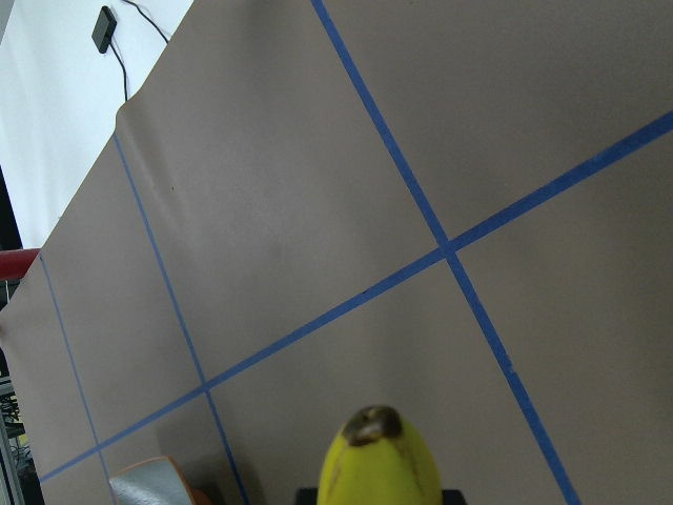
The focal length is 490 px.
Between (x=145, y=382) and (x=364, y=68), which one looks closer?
(x=364, y=68)

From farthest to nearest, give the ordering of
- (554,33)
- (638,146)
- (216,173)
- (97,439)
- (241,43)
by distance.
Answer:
1. (97,439)
2. (216,173)
3. (241,43)
4. (554,33)
5. (638,146)

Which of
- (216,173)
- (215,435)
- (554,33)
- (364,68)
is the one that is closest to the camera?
(554,33)

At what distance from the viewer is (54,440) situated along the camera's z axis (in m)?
1.035

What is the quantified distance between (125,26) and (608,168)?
86.0 centimetres

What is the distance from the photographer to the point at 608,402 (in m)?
0.324

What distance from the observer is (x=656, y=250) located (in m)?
0.297

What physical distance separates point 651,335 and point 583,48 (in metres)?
0.188

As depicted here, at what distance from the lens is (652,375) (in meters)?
0.305

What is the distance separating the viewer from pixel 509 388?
0.367m

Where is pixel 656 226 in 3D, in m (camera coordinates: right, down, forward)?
(0.196, -0.015, 0.296)

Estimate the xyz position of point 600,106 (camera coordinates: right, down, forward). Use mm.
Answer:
(169, -92, 309)

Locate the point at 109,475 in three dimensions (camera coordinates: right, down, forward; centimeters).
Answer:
(-40.5, 40.0, 86.4)

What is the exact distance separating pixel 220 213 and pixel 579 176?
1.290 ft

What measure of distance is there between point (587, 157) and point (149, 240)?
570mm

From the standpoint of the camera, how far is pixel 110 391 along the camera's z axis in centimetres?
82.4

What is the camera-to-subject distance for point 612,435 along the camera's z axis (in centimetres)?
32.4

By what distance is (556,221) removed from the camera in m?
0.333

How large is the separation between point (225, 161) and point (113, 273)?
13.39 inches

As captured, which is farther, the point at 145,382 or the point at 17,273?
the point at 17,273

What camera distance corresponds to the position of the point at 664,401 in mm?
302

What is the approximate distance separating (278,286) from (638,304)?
1.099 feet

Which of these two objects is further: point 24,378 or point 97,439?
point 24,378
